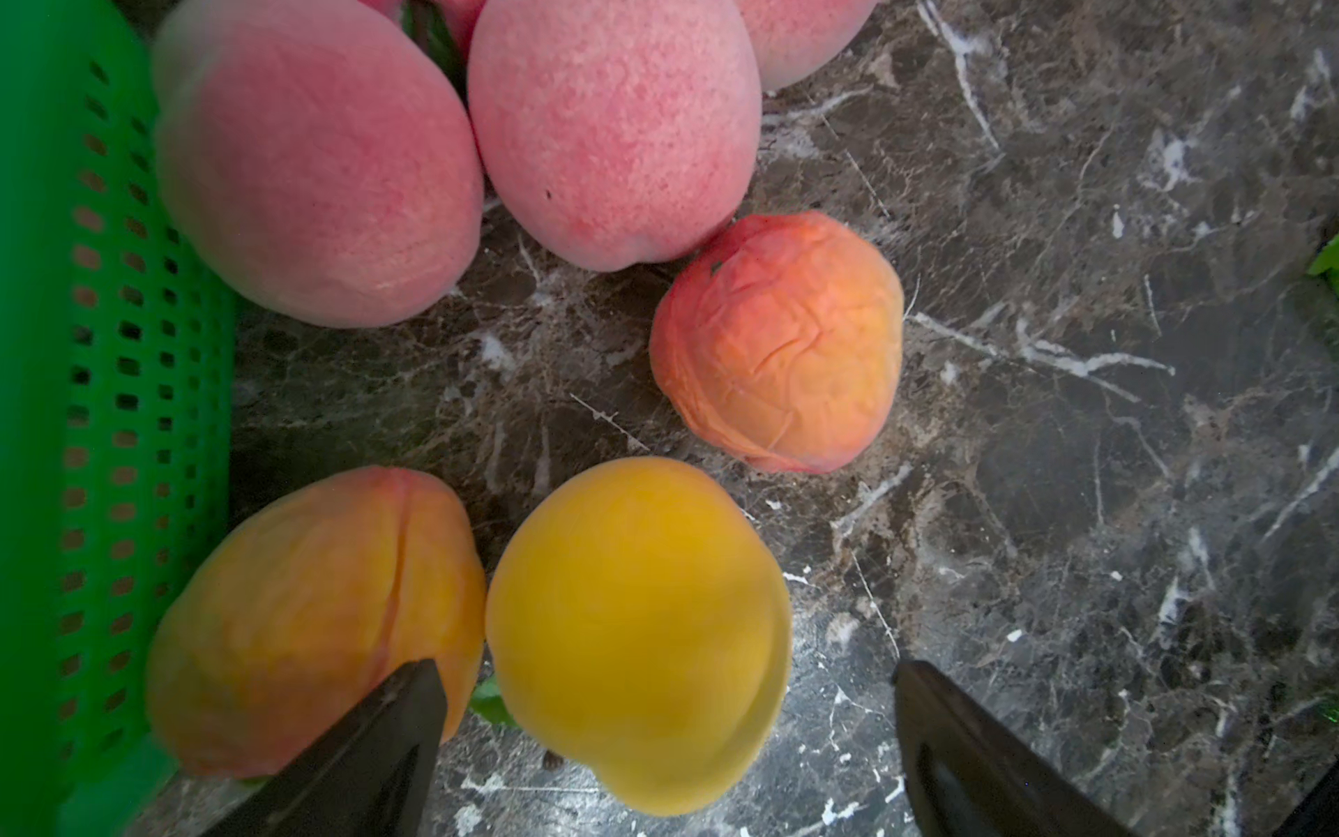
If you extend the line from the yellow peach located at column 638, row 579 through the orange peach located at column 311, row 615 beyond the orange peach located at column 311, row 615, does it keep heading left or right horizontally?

left

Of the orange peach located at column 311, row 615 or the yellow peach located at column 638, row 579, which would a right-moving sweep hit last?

the yellow peach

